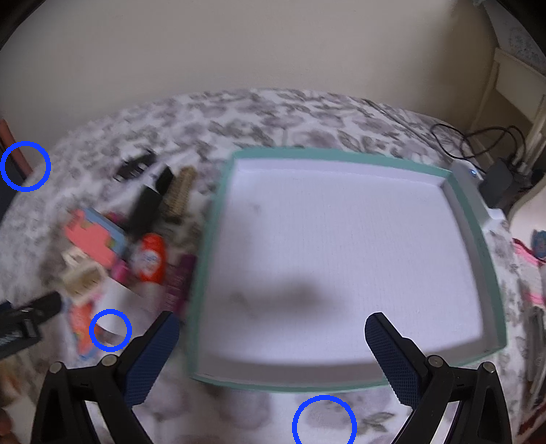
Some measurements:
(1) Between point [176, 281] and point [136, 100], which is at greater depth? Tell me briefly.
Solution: Point [136, 100] sits farther back.
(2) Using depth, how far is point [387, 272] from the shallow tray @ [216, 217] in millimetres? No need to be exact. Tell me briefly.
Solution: Around 164 mm.
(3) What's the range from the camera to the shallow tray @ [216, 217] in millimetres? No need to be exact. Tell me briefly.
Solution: 198 mm, roughly.
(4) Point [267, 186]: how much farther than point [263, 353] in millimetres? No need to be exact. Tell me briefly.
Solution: Just about 97 mm.
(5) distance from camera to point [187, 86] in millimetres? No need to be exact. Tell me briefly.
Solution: Around 451 mm.
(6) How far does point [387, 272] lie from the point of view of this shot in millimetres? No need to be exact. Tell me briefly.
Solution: Around 181 mm.
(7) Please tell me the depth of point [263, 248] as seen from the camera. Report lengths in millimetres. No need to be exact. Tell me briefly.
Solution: Point [263, 248] sits about 201 mm away.
